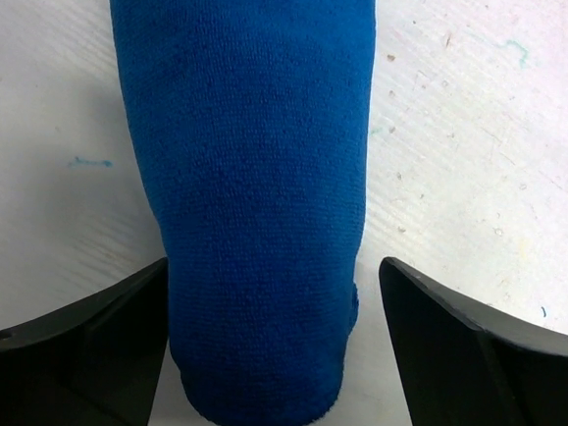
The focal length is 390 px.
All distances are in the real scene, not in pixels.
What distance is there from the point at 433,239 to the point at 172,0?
13.9 cm

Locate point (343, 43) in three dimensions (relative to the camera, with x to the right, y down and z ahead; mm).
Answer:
(17, -47, 108)

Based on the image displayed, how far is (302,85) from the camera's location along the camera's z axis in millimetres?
98

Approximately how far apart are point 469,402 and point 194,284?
0.218ft

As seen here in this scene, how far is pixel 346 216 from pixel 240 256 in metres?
0.03

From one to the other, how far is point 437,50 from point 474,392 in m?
0.15

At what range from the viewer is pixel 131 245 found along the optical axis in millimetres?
150

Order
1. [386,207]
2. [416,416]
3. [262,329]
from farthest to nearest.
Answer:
[386,207], [416,416], [262,329]

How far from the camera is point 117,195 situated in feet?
0.49

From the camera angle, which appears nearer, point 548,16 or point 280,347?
point 280,347

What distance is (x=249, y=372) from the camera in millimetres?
88

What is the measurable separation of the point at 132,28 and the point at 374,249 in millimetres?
122

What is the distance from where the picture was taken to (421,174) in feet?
0.57

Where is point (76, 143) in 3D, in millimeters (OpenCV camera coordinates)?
(-79, -26, 146)

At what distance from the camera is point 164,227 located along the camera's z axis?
10.3 centimetres

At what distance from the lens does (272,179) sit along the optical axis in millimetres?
93

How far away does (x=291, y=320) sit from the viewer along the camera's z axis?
92 millimetres

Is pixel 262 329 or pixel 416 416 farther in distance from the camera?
pixel 416 416

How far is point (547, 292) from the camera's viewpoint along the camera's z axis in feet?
0.61

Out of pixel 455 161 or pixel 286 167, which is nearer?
pixel 286 167

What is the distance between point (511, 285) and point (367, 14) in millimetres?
141

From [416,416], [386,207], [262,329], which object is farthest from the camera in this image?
[386,207]

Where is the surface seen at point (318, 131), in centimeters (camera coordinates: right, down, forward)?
(0.9, -2.1, 9.9)
